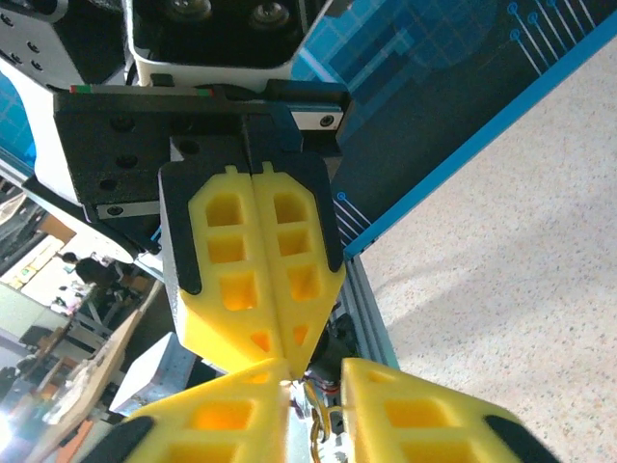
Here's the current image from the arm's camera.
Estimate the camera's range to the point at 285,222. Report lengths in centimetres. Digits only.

12.2

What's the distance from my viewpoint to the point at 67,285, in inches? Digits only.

146.7

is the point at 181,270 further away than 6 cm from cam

Yes

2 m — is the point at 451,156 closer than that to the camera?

Yes

